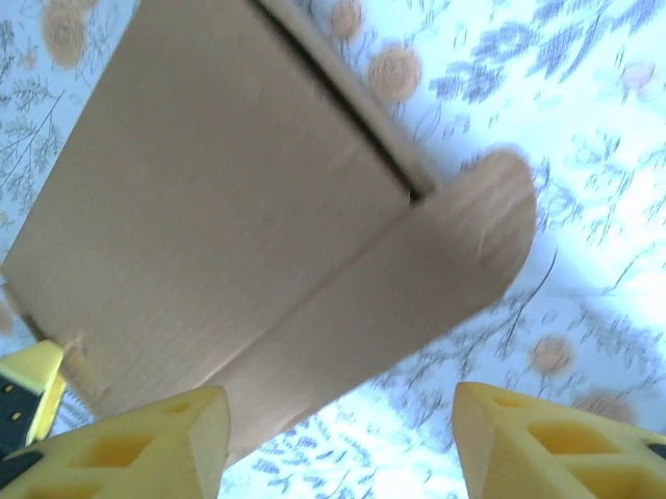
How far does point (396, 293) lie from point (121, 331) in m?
0.184

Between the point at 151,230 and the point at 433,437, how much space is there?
204mm

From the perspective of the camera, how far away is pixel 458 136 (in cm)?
19.9

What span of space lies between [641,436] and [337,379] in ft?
0.459

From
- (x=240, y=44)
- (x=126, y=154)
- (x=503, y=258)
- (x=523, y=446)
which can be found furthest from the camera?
(x=126, y=154)

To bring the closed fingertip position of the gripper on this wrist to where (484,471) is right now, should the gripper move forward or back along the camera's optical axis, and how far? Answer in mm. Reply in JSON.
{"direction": "back", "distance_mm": 17}

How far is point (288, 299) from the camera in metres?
0.194

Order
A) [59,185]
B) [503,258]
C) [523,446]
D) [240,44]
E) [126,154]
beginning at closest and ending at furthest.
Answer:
[523,446], [503,258], [240,44], [126,154], [59,185]

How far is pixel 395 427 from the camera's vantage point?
0.253 m

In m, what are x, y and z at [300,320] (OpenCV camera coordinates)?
(-0.017, 0.034, 0.194)

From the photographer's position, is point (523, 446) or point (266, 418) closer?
point (523, 446)

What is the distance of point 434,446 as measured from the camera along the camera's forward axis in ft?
0.806

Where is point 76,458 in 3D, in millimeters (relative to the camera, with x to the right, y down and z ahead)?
(-40, 33, 62)

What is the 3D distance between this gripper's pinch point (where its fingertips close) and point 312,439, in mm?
213

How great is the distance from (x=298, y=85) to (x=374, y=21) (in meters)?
0.066

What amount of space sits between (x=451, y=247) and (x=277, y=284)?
0.084 m

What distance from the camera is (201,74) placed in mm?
185

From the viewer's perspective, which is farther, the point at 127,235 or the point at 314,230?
the point at 127,235

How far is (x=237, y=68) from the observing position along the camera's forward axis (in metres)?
0.178

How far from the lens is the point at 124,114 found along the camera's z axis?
0.688 feet

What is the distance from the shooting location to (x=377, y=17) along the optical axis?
201 millimetres

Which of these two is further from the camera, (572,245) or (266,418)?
(266,418)

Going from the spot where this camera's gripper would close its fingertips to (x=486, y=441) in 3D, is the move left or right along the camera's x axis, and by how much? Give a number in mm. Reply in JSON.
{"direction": "right", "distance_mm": 27}

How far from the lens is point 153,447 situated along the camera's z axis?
6.5 cm

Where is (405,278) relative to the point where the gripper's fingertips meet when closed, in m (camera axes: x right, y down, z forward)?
(0.027, -0.024, 0.073)

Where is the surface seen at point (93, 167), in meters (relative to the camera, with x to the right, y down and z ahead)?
(-0.138, -0.046, 0.229)

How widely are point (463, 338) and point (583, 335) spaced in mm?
58
